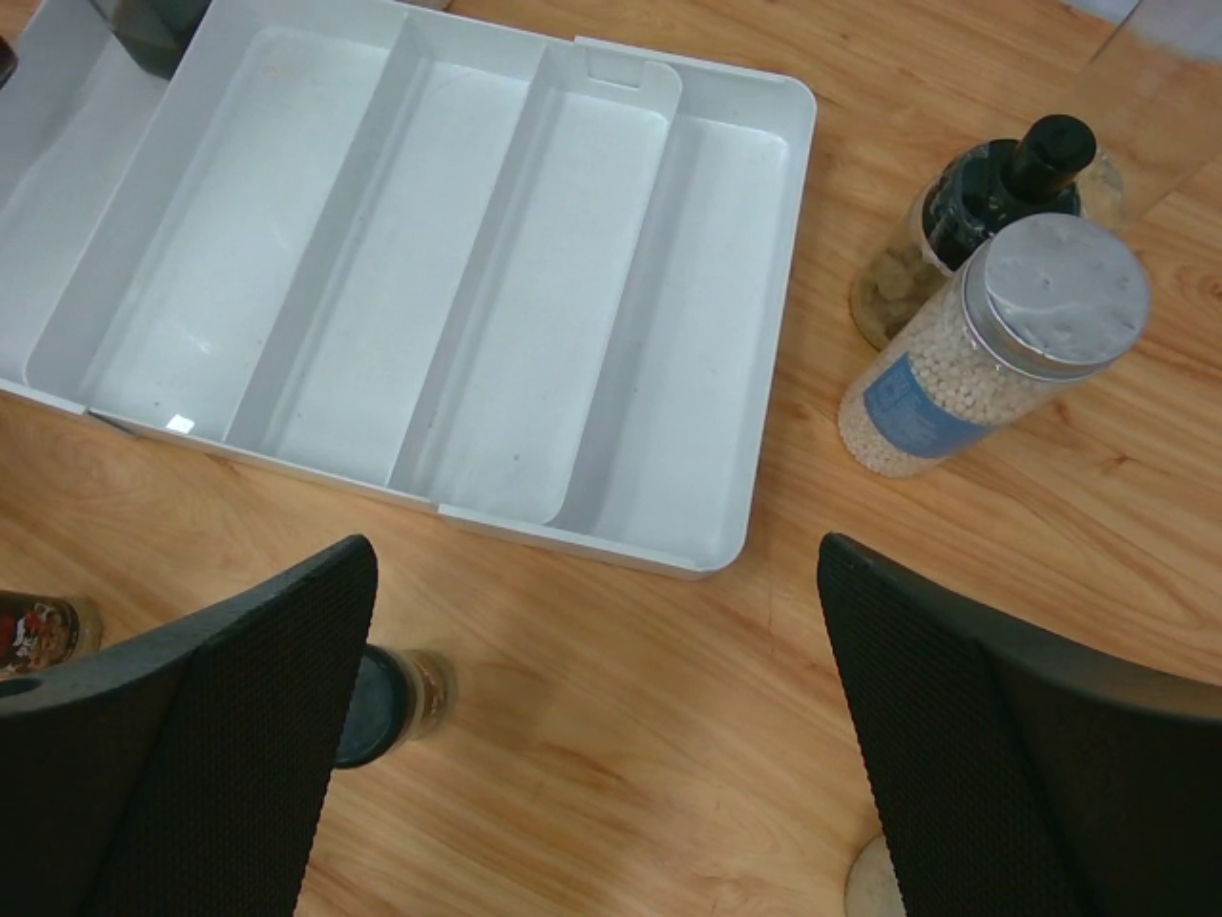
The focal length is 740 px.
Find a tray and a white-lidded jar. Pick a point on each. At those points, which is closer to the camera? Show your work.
Tray: pixel (426, 258), depth ≈ 40.1 cm
White-lidded jar: pixel (1041, 310), depth ≈ 24.1 cm
Comparison: 24.1 < 40.1
Closer: white-lidded jar
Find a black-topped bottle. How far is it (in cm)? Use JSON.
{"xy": [1003, 182], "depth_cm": 28.9}
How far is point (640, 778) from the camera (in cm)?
33.8
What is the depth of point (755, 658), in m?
0.353
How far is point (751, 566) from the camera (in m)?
0.365
